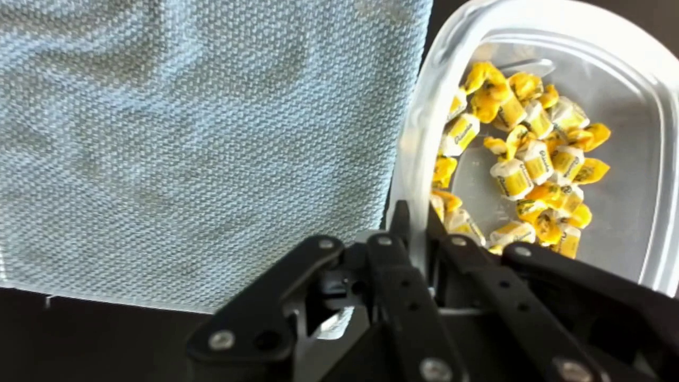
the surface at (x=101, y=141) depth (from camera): 25.7 centimeters
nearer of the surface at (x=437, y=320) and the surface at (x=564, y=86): The surface at (x=437, y=320)
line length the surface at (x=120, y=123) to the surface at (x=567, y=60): 26.9 centimeters
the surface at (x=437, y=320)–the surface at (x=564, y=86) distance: 19.2 centimeters
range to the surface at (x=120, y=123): 25.4 centimeters
